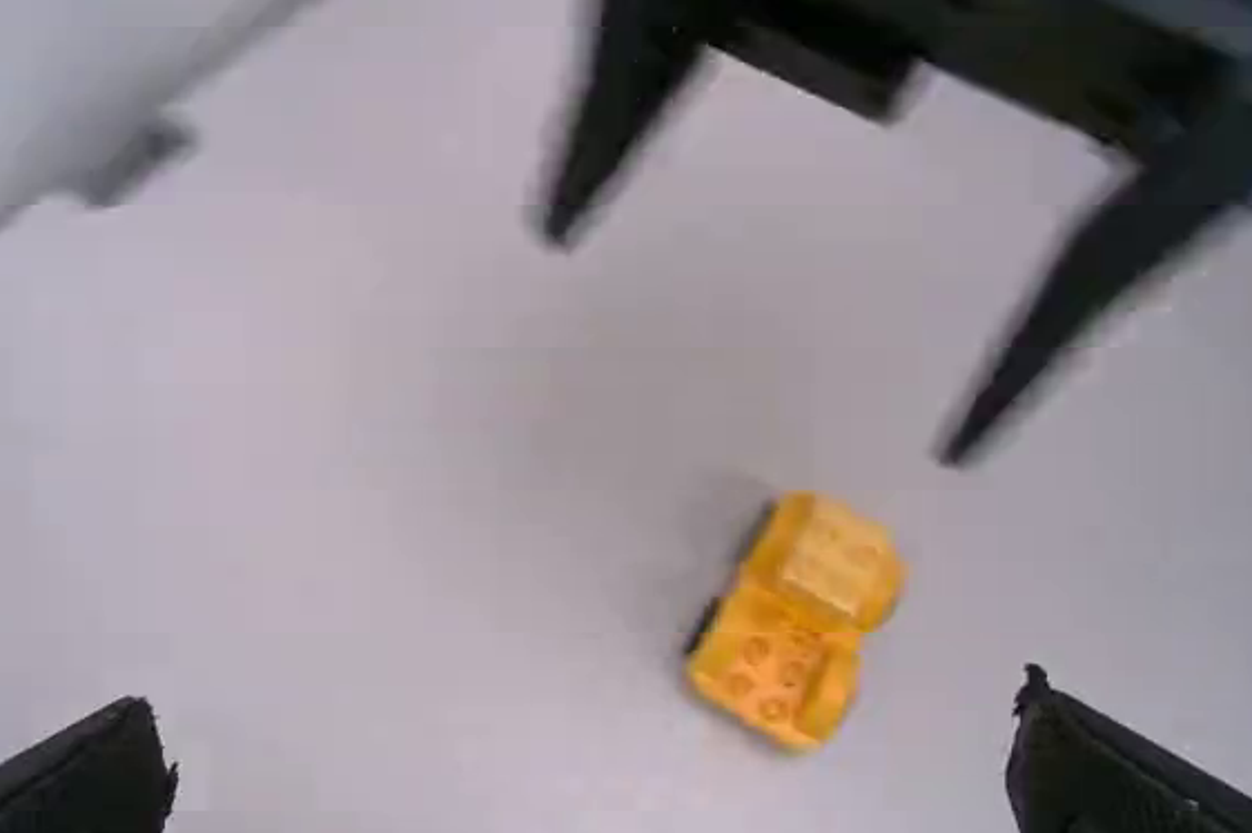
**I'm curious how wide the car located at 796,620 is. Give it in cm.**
5.5 centimeters.

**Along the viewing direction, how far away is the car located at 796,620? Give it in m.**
0.333 meters.

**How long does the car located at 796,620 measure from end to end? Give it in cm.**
9.2 centimeters.

